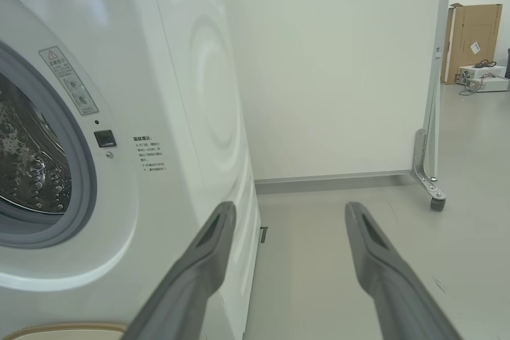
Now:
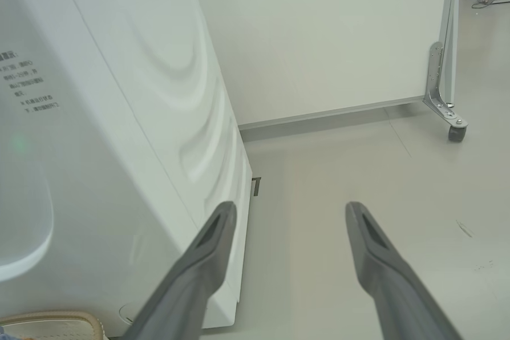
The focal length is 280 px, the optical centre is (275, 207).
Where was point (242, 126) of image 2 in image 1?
[256, 181]
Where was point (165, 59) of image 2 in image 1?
[220, 136]
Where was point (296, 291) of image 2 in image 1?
[296, 326]
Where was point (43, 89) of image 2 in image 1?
[160, 159]
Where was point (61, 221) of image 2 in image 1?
[135, 245]
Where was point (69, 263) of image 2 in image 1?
[126, 279]
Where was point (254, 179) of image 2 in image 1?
[262, 228]
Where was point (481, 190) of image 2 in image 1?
[456, 253]
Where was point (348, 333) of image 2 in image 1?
out of view
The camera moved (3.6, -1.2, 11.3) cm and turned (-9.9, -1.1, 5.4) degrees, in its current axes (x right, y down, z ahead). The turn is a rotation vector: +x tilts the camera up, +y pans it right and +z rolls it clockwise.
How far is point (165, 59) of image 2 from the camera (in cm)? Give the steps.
Match in image 1: (220, 136)
Lens distortion: small
Without the rotation = (220, 136) rotated by (9.9, 1.1, -5.4) degrees = (213, 88)
Disparity in x = 213 - 165 = 48 px
Pixels from centre = 213 - 275 = -62 px
Depth = (focal length * move right - pixels from centre * move ahead) / disparity = (280 * 3.6 - (-62) * 11.3) / 48 = (1008 - (-700.6)) / 48 = 1708.6 / 48 = 35.6 cm
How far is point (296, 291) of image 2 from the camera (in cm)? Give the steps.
Match in image 1: (296, 326)
Lens distortion: small
Without the rotation = (296, 326) rotated by (9.9, 1.1, -5.4) degrees = (308, 270)
Disparity in y = 270 - 291 = -21 px
Pixels from centre = 270 - 207 = 63 px
Depth = (focal length * move down - pixels from centre * move ahead) / disparity = (280 * (-1.2) - 63 * 11.3) / (-21) = (-336 - 711.9) / (-21) = -1047.9 / (-21) = 49.9 cm
